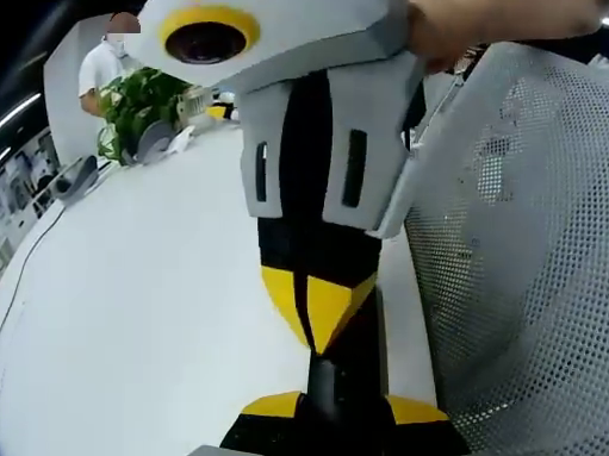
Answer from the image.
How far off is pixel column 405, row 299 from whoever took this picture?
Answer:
Approximately 15.5 cm.
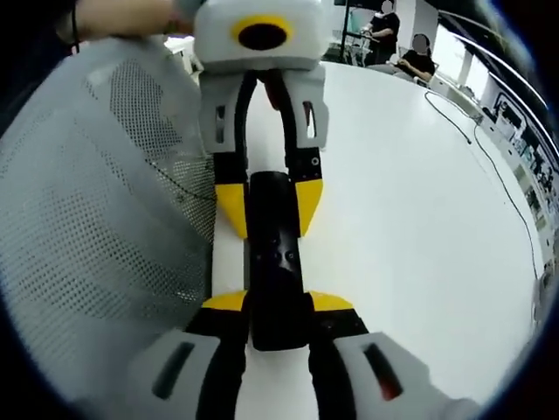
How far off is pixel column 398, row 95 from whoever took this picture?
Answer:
Approximately 37.3 cm.
